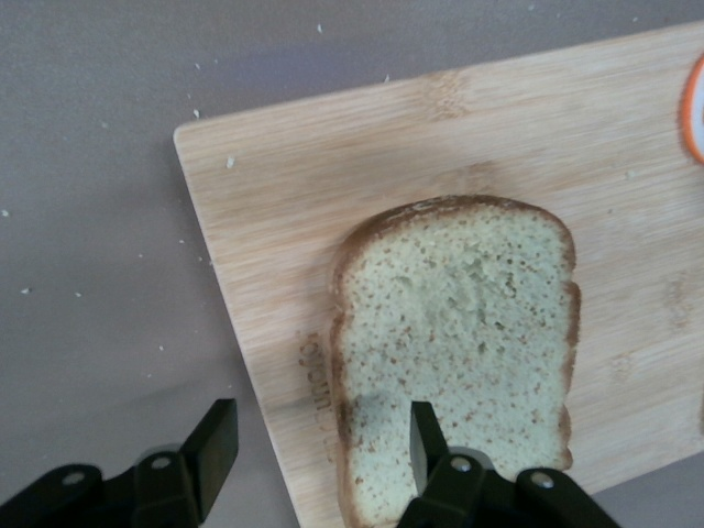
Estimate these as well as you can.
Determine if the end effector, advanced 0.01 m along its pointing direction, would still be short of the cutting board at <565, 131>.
Yes.
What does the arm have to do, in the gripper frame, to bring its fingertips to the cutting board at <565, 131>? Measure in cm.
Move the gripper 9.8 cm right, 11.3 cm up and 2.2 cm forward.
